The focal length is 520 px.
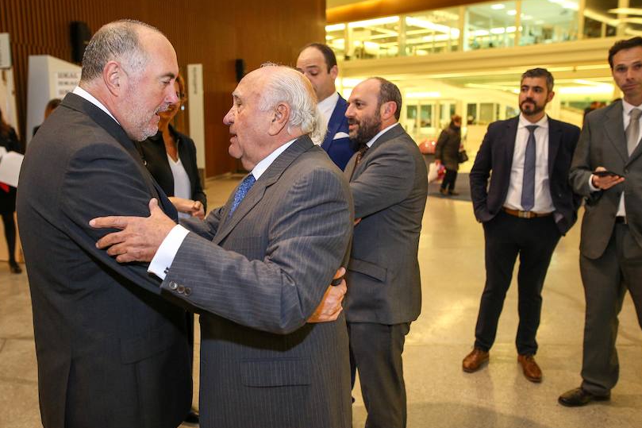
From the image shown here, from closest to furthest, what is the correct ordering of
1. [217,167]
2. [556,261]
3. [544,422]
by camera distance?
[544,422]
[556,261]
[217,167]

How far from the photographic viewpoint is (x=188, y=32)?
12.4 metres

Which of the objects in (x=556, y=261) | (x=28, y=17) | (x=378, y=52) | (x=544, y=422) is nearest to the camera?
(x=544, y=422)

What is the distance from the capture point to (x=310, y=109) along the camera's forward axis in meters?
1.41

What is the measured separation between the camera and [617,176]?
275cm

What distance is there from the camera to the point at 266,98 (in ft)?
4.52

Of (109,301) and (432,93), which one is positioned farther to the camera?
(432,93)

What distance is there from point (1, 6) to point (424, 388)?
23.7ft

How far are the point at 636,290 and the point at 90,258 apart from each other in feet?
9.01

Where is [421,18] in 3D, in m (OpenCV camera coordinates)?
(3.93, -7.61, 20.60)

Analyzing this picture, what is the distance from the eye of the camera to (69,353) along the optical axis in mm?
1292

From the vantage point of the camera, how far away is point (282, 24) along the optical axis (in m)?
16.6

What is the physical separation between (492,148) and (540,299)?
106 centimetres

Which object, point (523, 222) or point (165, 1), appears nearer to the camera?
point (523, 222)

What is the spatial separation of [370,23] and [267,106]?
72.2 ft

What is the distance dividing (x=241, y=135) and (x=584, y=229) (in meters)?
2.37

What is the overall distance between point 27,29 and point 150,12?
12.4 ft

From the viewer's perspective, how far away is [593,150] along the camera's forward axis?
2.98 metres

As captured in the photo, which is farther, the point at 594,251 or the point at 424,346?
the point at 424,346

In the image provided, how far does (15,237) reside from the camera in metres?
5.78

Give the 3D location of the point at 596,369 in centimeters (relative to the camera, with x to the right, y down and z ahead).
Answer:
(159, 90, 303)

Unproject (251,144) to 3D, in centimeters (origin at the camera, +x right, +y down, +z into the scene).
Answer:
(-19, -19, 144)

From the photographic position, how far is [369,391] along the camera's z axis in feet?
7.37
